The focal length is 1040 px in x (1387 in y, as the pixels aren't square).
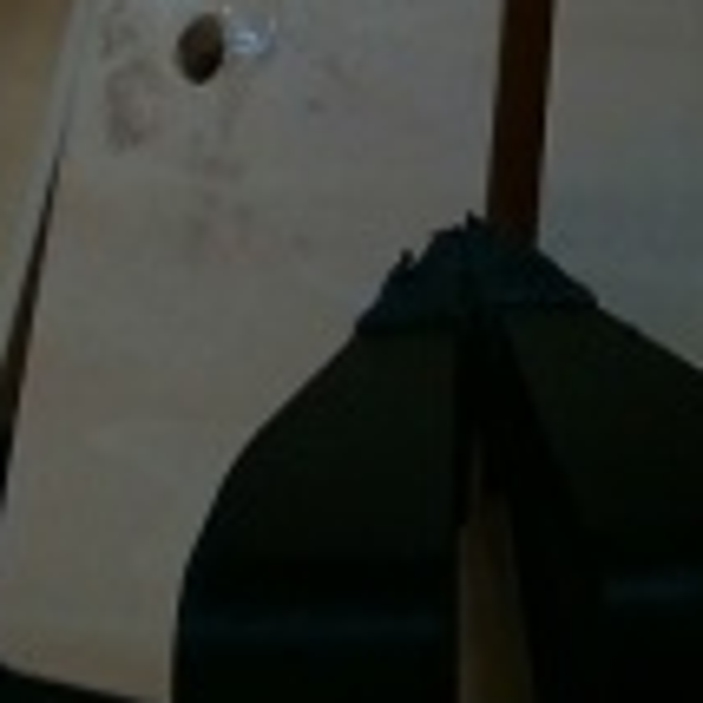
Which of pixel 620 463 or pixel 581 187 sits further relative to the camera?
pixel 581 187

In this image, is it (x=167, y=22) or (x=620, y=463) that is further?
(x=167, y=22)

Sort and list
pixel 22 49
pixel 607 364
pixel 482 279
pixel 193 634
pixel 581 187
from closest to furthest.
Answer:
pixel 193 634 < pixel 607 364 < pixel 482 279 < pixel 581 187 < pixel 22 49

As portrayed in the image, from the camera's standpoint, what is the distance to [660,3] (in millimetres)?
156

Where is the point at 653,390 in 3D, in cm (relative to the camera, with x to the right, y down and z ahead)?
(2.8, 0.3, 9.5)

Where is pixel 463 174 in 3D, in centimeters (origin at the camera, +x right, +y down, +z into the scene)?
(1.7, -2.1, 15.9)

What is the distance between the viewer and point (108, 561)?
16.5 cm

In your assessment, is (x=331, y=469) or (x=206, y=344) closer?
(x=331, y=469)

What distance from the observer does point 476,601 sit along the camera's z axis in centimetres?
14.8

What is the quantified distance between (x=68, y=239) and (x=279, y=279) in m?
0.037

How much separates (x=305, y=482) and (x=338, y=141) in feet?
0.278

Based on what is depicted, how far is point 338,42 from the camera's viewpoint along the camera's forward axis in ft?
0.546

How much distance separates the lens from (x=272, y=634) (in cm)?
7.5

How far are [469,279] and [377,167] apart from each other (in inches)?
1.75

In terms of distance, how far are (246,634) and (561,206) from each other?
0.095 meters

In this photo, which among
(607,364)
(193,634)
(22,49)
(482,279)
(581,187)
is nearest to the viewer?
(193,634)

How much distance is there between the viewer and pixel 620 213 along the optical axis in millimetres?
154

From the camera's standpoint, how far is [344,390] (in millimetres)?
99

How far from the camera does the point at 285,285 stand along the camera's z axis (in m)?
0.163

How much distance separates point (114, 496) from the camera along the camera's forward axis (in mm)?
166

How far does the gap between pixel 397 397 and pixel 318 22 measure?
83 mm

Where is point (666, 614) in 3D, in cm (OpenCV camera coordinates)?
(2.2, 1.4, 7.4)

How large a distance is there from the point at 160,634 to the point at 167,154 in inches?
2.21
